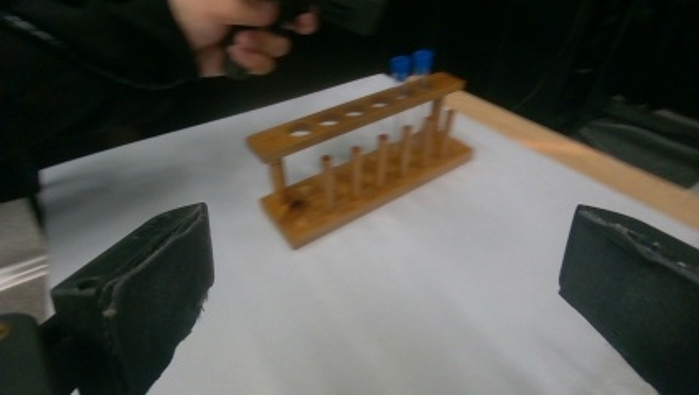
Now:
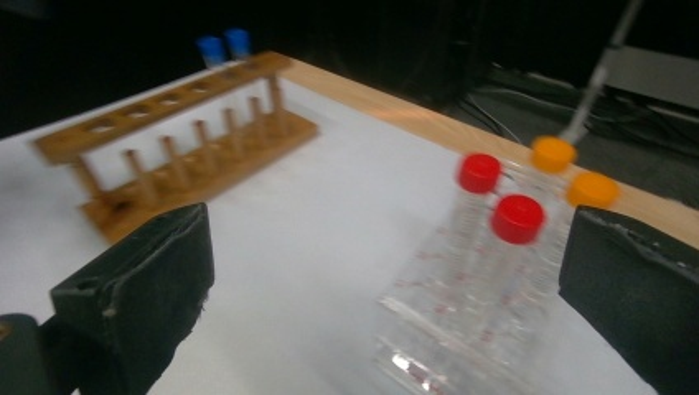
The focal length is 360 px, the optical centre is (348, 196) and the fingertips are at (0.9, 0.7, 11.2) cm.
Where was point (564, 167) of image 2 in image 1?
out of view
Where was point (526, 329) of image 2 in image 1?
out of view
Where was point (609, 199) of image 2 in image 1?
out of view
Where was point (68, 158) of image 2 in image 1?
[272, 159]
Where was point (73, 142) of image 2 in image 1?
[277, 143]
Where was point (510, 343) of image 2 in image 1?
out of view
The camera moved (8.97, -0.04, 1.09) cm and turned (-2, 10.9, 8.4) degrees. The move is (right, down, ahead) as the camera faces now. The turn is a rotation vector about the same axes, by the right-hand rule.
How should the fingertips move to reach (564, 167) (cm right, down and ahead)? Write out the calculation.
In image 1: out of view, so can't triangulate
Depth by eye ~ 19.2 cm
Right of the camera = (x - centre x) * depth / focal length = (564 - 348) * 19.2 / 360 = 11.5 cm
Down from the camera = (y - centre y) * depth / focal length = (167 - 196) * 19.2 / 360 = -1.5 cm
Offset = (right, down, depth) - fingertips = (11.5, -1.5, 19.2) - (0.9, 0.7, 11.2) = (10.6, -2.2, 8.0) cm
Between the fingers? no
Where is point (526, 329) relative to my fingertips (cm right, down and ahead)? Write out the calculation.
In image 1: out of view, so can't triangulate
Depth by eye ~ 17.1 cm
Right of the camera = (x - centre x) * depth / focal length = (526 - 348) * 17.1 / 360 = 8.5 cm
Down from the camera = (y - centre y) * depth / focal length = (329 - 196) * 17.1 / 360 = 6.3 cm
Offset = (right, down, depth) - fingertips = (8.5, 6.3, 17.1) - (0.9, 0.7, 11.2) = (7.6, 5.6, 5.9) cm
Between the fingers? no
